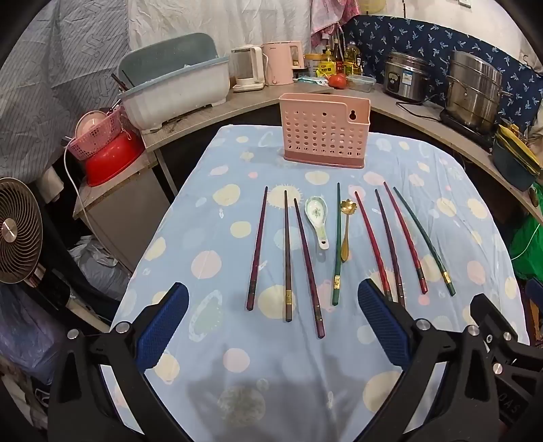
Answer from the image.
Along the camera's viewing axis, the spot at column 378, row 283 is 0.248 meters out.
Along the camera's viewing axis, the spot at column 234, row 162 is 0.474 meters out.
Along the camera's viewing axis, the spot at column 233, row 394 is 0.165 meters out.
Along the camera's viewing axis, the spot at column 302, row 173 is 0.425 meters out.
